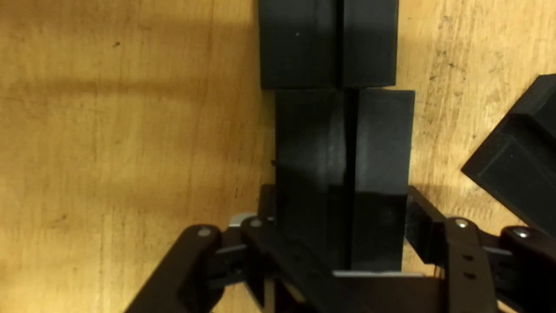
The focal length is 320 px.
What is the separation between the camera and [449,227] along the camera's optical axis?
0.389 ft

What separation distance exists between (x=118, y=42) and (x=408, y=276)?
15.8 cm

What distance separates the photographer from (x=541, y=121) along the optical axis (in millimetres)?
158

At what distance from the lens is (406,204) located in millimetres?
149

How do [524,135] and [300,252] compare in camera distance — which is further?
[524,135]

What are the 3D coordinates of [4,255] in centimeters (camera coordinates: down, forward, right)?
(5.0, 16.5, -14.2)

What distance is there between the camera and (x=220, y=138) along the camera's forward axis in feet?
0.53

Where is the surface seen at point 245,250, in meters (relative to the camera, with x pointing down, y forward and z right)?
(0.033, 0.113, -0.012)

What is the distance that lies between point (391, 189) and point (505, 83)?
0.09 metres

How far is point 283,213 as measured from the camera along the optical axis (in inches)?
5.76

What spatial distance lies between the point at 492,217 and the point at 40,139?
0.796 feet

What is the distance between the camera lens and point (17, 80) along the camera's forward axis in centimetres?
15.2

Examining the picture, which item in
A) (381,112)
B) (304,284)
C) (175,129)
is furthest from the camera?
(175,129)

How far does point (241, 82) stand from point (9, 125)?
0.12m

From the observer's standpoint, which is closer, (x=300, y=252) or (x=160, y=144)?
(x=300, y=252)

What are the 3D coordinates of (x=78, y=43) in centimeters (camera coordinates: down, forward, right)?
(-5.4, 15.1, -9.5)

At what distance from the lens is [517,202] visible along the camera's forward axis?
0.17m

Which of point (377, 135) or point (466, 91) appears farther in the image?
point (466, 91)

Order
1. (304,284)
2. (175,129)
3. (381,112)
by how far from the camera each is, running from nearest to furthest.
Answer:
1. (304,284)
2. (381,112)
3. (175,129)

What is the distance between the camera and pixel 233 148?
164 mm

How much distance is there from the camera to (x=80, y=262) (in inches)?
6.63

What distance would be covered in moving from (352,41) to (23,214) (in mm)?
182

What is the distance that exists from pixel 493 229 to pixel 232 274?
6.03 inches
